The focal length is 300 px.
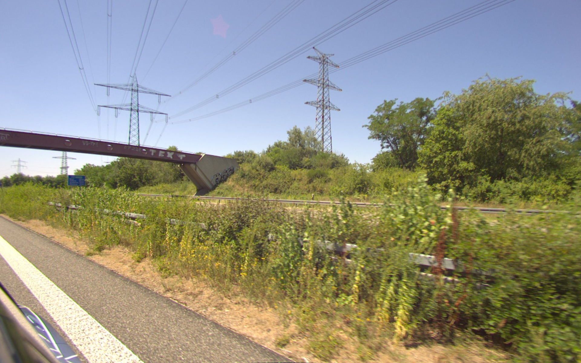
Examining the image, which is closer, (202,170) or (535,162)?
(535,162)

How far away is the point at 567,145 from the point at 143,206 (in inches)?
1118

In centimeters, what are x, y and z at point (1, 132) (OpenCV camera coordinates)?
(-2664, -435, 2824)

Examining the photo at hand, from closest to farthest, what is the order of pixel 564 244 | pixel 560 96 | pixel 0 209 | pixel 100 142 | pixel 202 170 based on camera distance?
1. pixel 564 244
2. pixel 0 209
3. pixel 560 96
4. pixel 100 142
5. pixel 202 170

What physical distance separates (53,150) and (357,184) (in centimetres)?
3261

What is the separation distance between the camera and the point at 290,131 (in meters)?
75.2

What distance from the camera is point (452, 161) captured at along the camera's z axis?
25954 millimetres

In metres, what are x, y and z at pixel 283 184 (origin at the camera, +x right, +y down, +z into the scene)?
(-0.27, 0.49, 40.68)

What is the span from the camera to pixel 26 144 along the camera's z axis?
29.6 m

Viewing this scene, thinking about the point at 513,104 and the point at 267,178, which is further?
the point at 267,178

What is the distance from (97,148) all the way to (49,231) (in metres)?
28.5

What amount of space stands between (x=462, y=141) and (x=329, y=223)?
1854 centimetres

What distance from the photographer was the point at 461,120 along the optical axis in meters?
28.4

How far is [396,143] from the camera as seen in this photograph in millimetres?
43475

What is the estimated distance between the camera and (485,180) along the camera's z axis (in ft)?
80.7

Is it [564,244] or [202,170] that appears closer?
[564,244]

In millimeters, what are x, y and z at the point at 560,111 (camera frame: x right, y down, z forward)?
(21921, -5350, 24132)

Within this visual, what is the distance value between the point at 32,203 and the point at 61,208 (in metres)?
4.60

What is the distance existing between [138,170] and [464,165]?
63933 mm

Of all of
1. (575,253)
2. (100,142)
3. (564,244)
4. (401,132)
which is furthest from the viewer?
(401,132)

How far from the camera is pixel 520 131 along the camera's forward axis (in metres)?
27.4

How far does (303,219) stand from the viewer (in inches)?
647

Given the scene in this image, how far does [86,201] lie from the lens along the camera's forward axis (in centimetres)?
988
